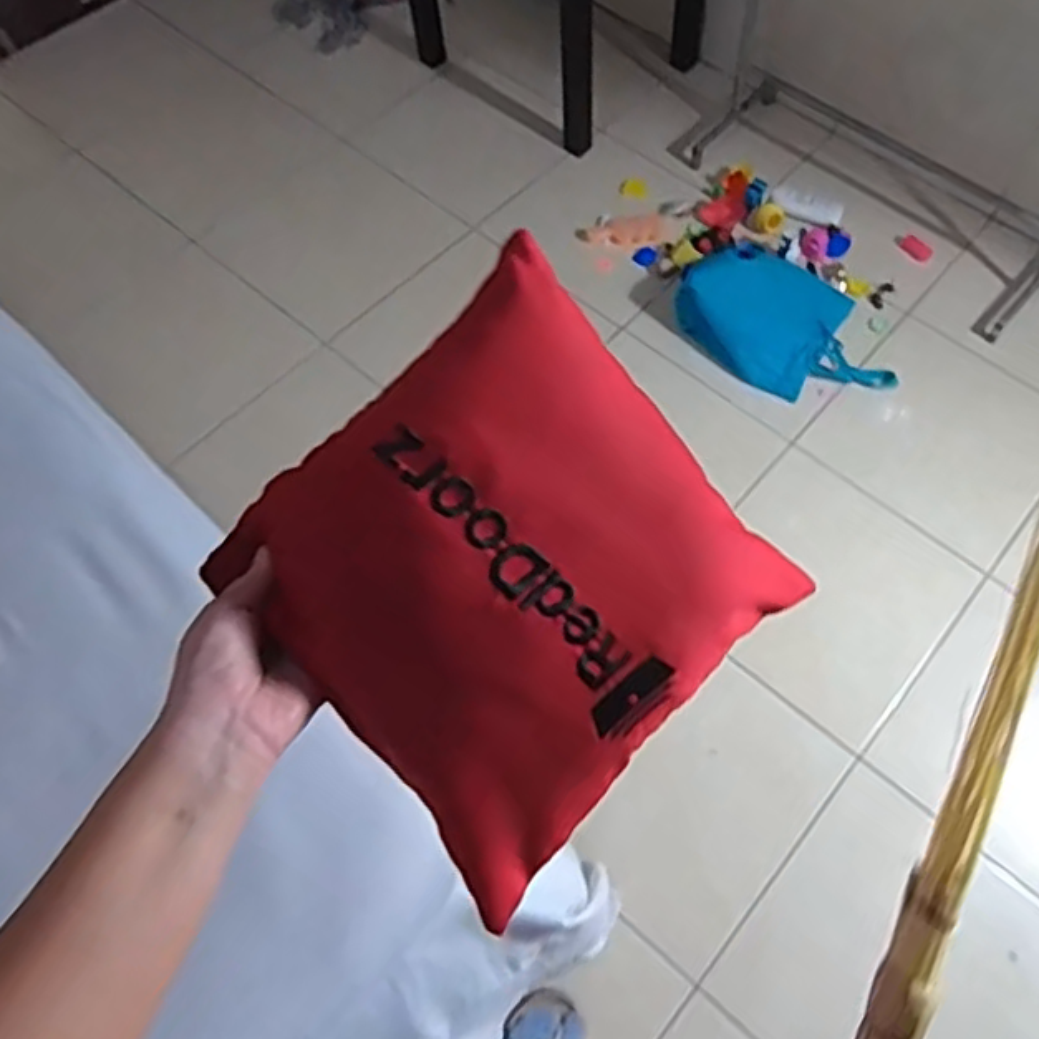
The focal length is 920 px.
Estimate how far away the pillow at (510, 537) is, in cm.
48.5
